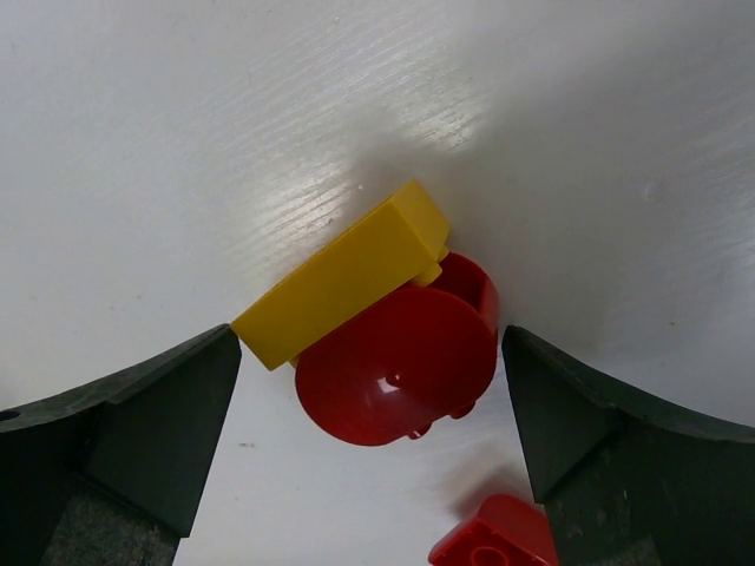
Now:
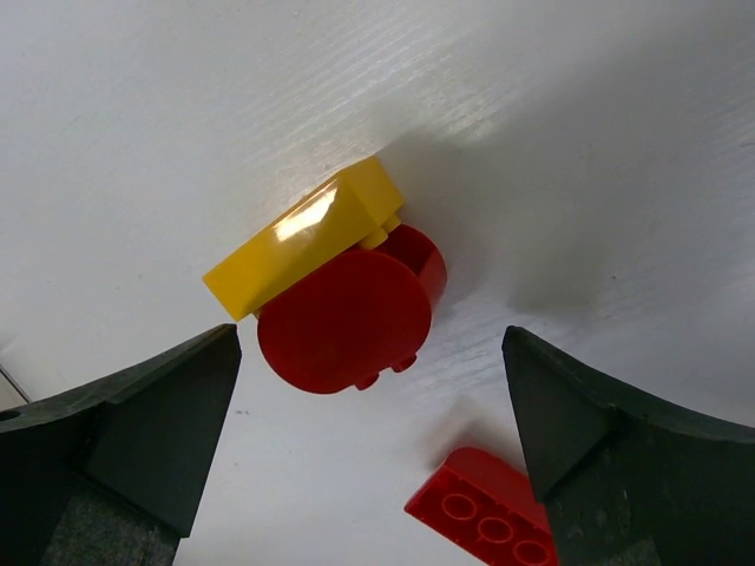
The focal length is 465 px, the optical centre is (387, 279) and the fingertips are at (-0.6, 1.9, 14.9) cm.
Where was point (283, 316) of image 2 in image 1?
[326, 364]
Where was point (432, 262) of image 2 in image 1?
[488, 294]
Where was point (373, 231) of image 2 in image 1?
[428, 267]
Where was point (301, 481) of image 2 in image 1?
[308, 520]
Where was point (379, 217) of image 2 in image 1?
[434, 250]
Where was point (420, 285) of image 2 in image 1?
[484, 324]
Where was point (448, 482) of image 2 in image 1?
[479, 535]
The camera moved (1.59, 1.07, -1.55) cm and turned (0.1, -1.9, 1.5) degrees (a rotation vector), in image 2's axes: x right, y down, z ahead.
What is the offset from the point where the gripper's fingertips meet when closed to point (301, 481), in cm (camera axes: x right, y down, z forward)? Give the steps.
Match in image 1: (308, 520)
Lens distortion: small
Without the rotation = (308, 520) rotated by (-0.1, 1.9, -1.5) degrees = (330, 522)
Parallax in y = 522 − 481 = 41 px
Pixels from centre = 522 − 279 = 243 px
Depth = (focal length × move down − pixels from centre × move ahead) / parallax = (465 × 1.07 − 243 × (-1.55)) / 41 = (497.55 − (-376.65)) / 41 = 874.2 / 41 = 21.3 cm
Right of the camera = (x − centre x) × depth / focal length = (301 − 387) × 21.3 / 465 = -3.9 cm
Down from the camera = (y − centre y) × depth / focal length = (481 − 279) × 21.3 / 465 = 9.3 cm
From the fingertips = (right, down, depth) − fingertips = (-3.9, 9.3, 21.3) − (-0.6, 1.9, 14.9) = (-3.3, 7.4, 6.4) cm
Between the fingers? no
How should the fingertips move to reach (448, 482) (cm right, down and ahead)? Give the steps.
Match in image 1: (479, 535)
Lens distortion: small
Without the rotation = (479, 535) rotated by (-0.1, 1.9, -1.5) degrees = (502, 535)
Parallax in x = 502 − 448 = 54 px
Pixels from centre = 502 − 387 = 115 px
Depth = (focal length × move right − pixels from centre × move ahead) / parallax = (465 × 1.59 − 115 × (-1.55)) / 54 = (739.35 − (-178.25)) / 54 = 917.6 / 54 = 17.0 cm
Right of the camera = (x − centre x) × depth / focal length = (448 − 387) × 17.0 / 465 = 2.2 cm
Down from the camera = (y − centre y) × depth / focal length = (482 − 279) × 17.0 / 465 = 7.4 cm
From the fingertips = (right, down, depth) − fingertips = (2.2, 7.4, 17.0) − (-0.6, 1.9, 14.9) = (2.8, 5.5, 2.1) cm
Between the fingers? no
